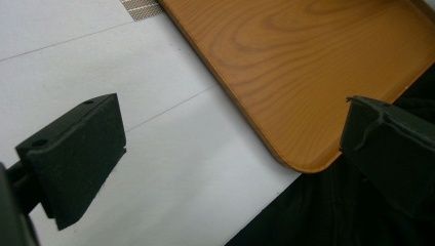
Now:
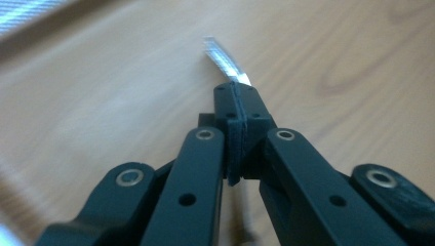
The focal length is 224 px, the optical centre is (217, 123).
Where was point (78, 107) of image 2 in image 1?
out of view
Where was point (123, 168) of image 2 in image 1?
on the gripper
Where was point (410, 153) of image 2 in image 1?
[365, 54]
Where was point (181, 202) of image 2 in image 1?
on the gripper
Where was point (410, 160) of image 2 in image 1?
[365, 57]
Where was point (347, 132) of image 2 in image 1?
[322, 32]
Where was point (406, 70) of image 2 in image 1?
[360, 17]
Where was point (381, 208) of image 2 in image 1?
on the gripper
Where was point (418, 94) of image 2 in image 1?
[368, 30]
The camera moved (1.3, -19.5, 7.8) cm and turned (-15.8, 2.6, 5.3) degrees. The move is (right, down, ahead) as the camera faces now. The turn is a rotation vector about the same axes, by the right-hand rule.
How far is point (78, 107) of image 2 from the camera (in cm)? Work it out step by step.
In image 1: out of view, so can't triangulate
Estimated depth ~ 10.7 cm
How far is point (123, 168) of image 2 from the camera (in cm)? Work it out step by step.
In image 1: it moves with the camera, so can't triangulate
Estimated depth ~ 6.7 cm
